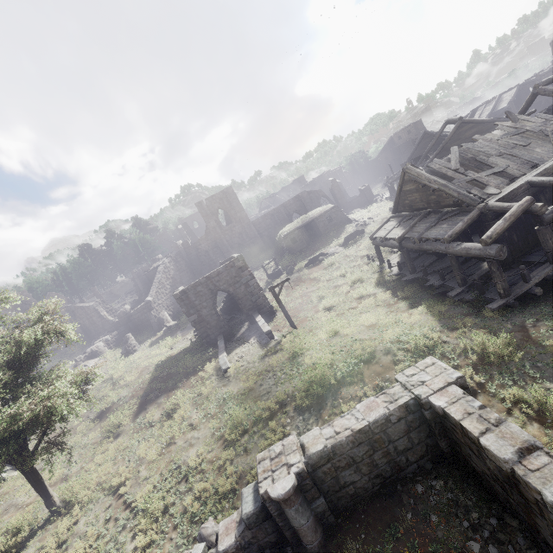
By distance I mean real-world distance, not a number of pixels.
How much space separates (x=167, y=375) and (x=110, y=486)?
702 centimetres

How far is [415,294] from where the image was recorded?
652 inches

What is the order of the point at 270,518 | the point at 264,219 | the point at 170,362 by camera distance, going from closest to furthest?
the point at 270,518 → the point at 170,362 → the point at 264,219

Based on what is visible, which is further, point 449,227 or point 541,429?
point 449,227

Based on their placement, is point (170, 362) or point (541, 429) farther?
point (170, 362)

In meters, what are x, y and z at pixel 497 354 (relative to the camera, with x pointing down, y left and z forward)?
(2.75, -7.77, 9.73)

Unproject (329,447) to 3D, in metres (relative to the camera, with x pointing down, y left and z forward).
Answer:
(4.44, -1.38, 7.20)

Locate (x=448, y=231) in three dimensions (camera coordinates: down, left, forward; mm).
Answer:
(-2334, -8825, 14227)

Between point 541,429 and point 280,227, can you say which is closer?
point 541,429

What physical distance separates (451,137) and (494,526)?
31460 millimetres

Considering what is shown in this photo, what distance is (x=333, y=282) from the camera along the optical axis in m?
24.1

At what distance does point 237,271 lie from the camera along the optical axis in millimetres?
21578

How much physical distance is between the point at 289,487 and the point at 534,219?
44.9ft

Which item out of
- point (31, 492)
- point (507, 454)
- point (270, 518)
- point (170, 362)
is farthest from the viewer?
point (170, 362)

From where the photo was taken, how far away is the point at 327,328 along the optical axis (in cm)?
1544

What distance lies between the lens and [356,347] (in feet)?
42.3

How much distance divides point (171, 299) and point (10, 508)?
23.4 meters

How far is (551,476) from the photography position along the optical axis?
4.55 m

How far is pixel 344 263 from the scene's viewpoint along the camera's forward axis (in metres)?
27.0

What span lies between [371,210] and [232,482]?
116ft

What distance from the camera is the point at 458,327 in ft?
38.1

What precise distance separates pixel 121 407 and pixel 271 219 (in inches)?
1247

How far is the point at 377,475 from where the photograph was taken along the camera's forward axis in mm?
7520
